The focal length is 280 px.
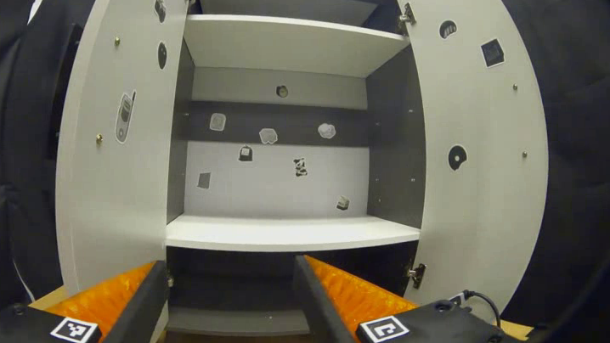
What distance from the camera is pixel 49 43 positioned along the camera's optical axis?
589 millimetres

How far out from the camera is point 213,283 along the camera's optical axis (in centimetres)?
60.3

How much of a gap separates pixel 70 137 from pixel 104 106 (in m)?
0.054

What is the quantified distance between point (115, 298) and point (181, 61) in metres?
0.531

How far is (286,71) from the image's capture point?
2.325 ft

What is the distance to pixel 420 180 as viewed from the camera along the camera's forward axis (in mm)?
529

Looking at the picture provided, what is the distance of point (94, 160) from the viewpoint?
159 millimetres

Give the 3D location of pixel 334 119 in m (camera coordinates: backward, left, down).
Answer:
(-0.751, -0.086, -0.163)

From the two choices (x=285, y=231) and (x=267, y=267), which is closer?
(x=285, y=231)

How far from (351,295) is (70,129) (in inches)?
7.86

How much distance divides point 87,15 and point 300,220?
3.933 ft

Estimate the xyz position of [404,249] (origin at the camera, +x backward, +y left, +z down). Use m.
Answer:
(-0.551, -0.227, 0.193)

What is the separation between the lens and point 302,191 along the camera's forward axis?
0.745 metres

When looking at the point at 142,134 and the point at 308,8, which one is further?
the point at 308,8

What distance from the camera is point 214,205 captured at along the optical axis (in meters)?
0.687

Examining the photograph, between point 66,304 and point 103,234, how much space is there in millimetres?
125

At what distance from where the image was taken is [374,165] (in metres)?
0.744

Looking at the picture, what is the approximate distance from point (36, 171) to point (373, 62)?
1163mm

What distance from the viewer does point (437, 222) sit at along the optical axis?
1.481ft

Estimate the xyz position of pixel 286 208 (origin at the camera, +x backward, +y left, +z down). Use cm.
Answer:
(-73.8, 4.7, 11.5)

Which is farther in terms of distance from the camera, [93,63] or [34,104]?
[34,104]

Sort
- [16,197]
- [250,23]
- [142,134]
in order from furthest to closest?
[16,197] > [250,23] > [142,134]

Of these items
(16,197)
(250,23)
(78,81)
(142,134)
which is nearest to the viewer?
(78,81)
